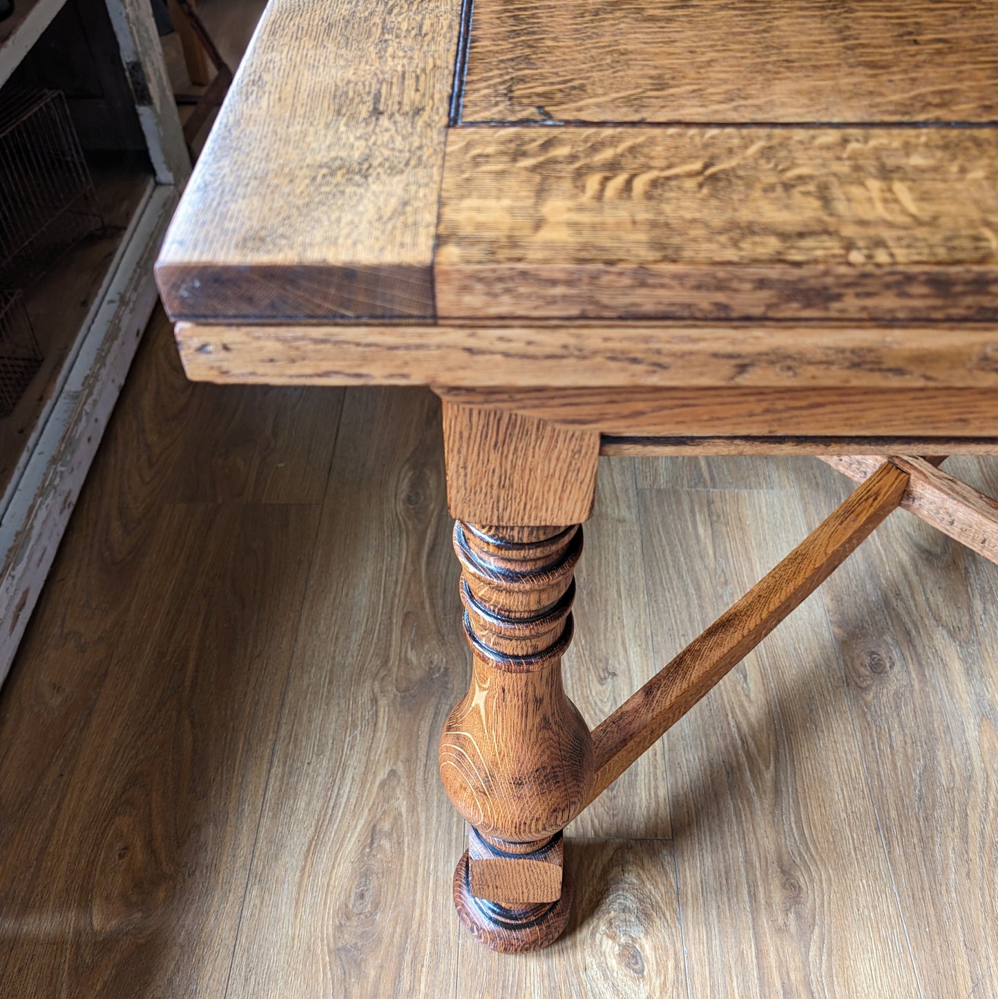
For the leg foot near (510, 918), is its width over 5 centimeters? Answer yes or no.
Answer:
Yes.
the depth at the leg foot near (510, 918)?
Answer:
Maybe 133.4 centimeters.
